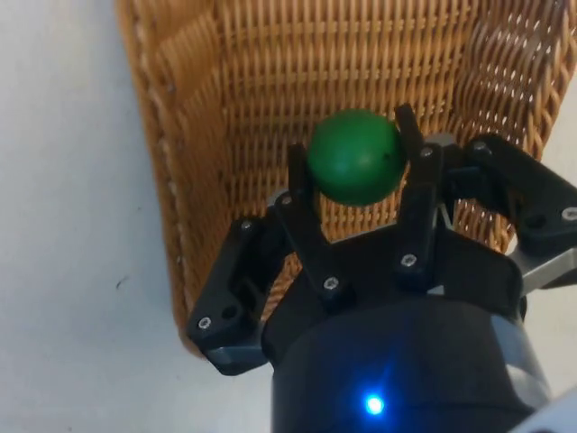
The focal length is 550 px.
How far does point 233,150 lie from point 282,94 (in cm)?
4.4

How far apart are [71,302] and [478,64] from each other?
314 millimetres

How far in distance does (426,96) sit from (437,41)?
3.1 centimetres

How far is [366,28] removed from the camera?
270mm

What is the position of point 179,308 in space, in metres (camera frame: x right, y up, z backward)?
(-0.064, -0.048, -0.319)

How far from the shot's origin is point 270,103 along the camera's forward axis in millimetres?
292

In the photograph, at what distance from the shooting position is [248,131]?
0.303 meters

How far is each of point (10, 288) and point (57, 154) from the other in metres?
0.126

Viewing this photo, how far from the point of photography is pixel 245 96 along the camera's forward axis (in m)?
0.287

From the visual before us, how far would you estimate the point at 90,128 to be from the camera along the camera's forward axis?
0.308m

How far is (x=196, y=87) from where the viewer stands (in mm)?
259

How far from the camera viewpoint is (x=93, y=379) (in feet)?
1.537

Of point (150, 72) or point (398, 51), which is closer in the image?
point (150, 72)

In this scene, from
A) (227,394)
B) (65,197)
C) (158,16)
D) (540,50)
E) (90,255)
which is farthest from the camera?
(227,394)

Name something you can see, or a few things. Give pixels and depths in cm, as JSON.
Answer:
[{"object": "ball", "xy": [354, 155], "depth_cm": 19.4}, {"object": "basket", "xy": [270, 107], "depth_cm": 29.3}]

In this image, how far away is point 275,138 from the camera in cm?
30.7

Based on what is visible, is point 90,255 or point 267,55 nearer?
point 267,55

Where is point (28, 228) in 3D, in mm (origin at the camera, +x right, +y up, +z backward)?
(-167, -1, -353)
